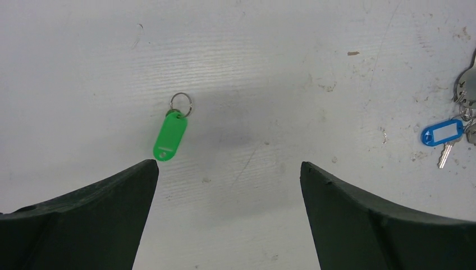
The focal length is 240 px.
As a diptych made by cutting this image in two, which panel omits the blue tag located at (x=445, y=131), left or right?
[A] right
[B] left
B
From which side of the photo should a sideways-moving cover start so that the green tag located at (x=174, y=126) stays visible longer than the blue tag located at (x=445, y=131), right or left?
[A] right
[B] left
A
